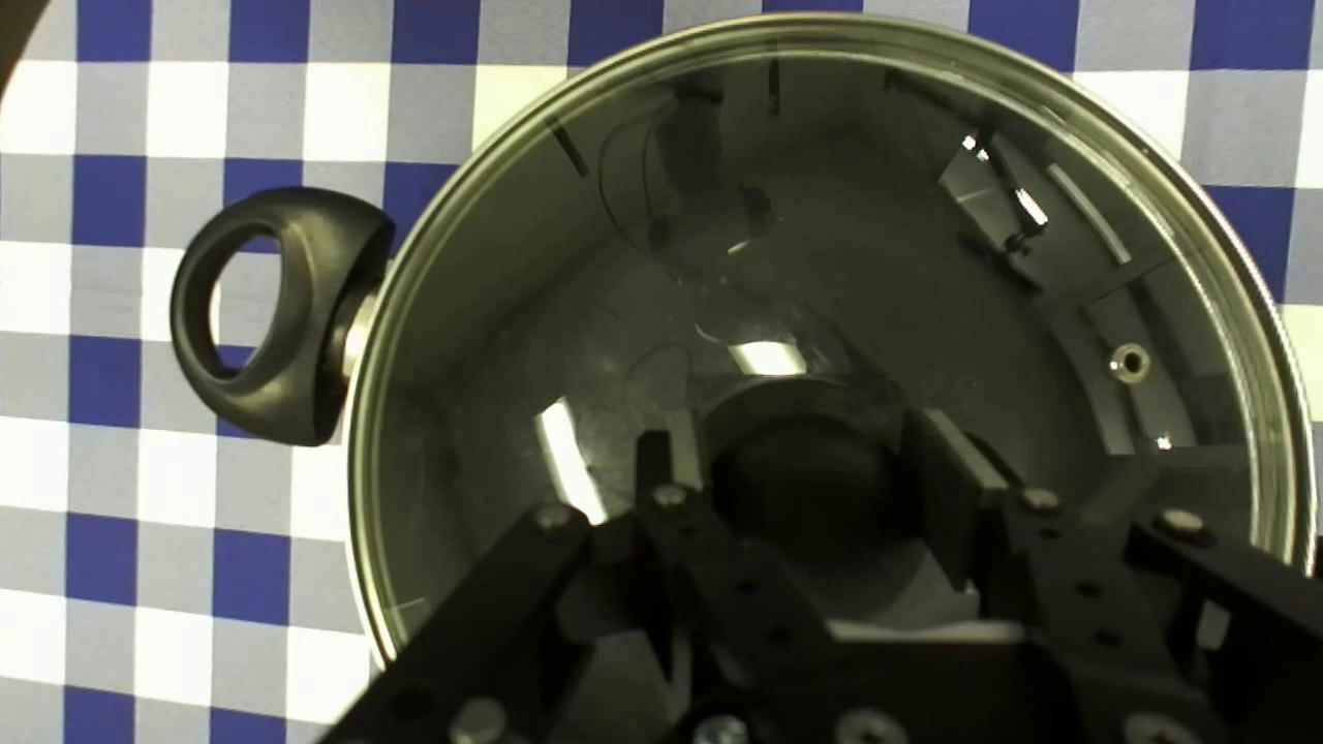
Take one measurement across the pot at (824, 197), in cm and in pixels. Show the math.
Physical size ≈ 30.2 cm
Opposite edges: (186, 376), (1255, 272)
Size in pixels = √((1255 - 186)² + (376 - 272)²) = 1074 px
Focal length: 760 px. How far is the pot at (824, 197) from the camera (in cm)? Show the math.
Depth = focal length · physical size / size in pixels = 760 · 30.2 / 1074 = 21.4 cm
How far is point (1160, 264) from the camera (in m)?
0.196
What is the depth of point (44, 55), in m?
0.374
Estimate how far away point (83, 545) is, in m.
0.385
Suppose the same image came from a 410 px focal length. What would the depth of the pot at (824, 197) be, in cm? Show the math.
Depth = focal length · physical size / size in pixels = 410 · 30.2 / 1074 = 11.5 cm
